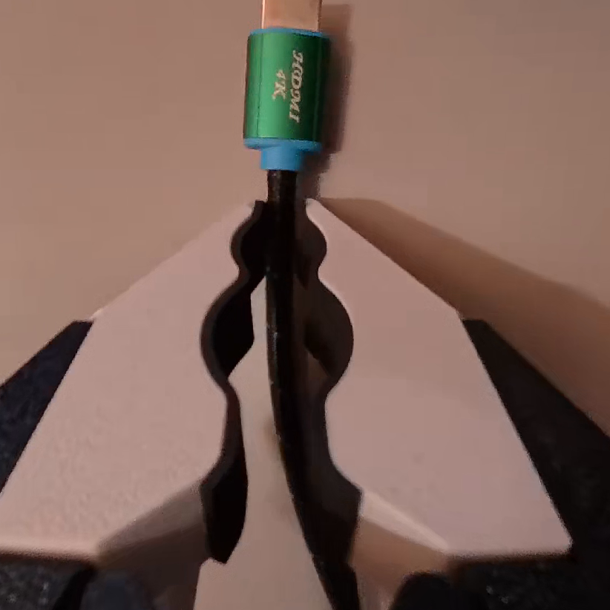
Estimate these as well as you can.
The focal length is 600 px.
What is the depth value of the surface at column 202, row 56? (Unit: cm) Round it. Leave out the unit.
16
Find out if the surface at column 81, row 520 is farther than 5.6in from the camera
No
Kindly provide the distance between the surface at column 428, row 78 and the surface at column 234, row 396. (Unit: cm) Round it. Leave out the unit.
10
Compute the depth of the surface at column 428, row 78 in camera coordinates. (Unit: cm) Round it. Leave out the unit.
14
